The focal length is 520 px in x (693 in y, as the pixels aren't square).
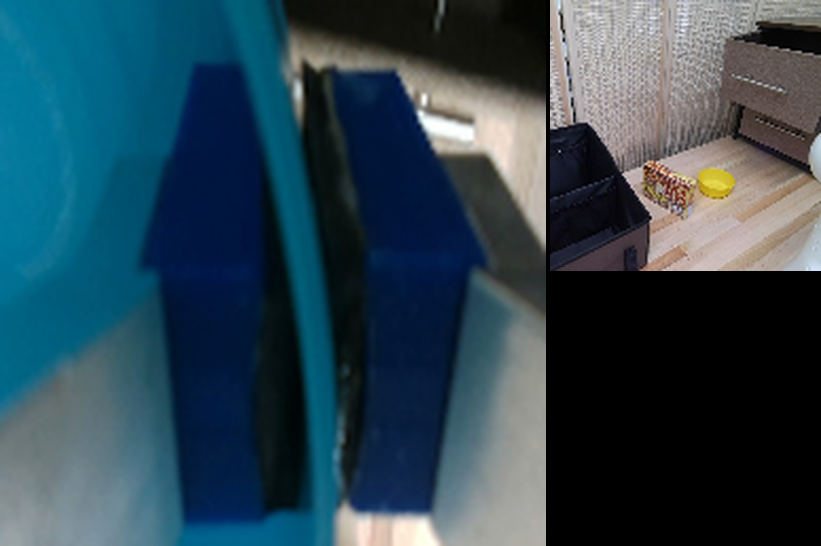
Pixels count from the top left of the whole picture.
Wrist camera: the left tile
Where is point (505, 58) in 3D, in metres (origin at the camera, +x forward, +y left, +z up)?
(0.583, -0.254, 0.176)

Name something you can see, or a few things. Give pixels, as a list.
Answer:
- bowl (108, 236)

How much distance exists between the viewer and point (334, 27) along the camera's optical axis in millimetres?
596

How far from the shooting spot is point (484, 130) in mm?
607

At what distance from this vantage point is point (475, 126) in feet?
1.988

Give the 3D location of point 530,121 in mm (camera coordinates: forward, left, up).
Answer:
(600, -290, 127)

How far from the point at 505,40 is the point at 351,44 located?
0.166 m

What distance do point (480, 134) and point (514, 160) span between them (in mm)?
46

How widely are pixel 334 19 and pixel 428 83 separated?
11.9 centimetres

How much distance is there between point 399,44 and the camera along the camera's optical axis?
590mm

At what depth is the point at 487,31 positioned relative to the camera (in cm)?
58.0

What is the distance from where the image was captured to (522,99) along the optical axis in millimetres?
596

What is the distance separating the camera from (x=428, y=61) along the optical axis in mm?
590

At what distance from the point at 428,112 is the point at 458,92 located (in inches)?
1.40

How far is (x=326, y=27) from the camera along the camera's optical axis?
23.49 inches
